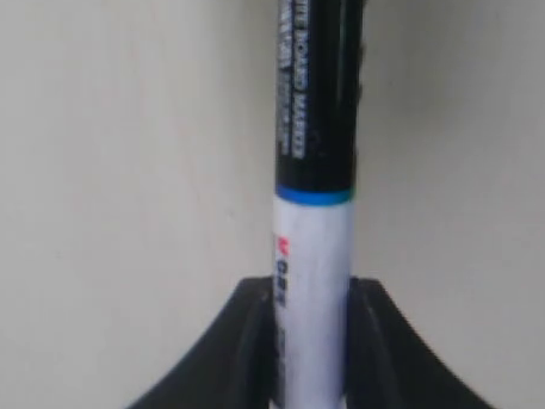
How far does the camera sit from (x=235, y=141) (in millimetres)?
153

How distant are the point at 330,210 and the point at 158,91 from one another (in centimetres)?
7.2

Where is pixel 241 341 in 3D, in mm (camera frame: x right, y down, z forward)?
(-4, 20, 88)

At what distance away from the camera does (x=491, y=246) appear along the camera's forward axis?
0.532ft

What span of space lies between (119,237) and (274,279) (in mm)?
78

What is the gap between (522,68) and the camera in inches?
5.48

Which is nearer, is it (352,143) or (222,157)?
(352,143)

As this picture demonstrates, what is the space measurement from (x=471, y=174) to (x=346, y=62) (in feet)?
0.262

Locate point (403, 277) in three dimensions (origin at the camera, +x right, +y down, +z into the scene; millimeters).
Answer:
(38, 21, 169)

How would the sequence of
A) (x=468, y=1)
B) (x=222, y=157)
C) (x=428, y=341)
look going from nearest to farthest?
(x=468, y=1) < (x=222, y=157) < (x=428, y=341)

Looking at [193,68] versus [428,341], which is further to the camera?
[428,341]

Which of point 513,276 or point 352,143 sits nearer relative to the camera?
point 352,143

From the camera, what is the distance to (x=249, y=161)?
0.156 m

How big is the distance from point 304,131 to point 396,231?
8.0 cm

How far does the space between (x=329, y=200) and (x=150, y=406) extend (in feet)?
0.134

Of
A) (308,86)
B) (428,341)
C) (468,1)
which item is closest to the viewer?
(308,86)

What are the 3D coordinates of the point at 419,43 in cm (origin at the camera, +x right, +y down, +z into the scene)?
(3.5, -3.9, 13.8)

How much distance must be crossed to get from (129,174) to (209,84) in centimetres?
3.4

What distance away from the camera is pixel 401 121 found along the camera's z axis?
0.148 metres

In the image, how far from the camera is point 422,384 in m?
0.076

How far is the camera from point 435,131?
14.8 centimetres

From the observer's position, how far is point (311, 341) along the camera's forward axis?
9.9 centimetres

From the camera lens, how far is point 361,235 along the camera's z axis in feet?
0.536
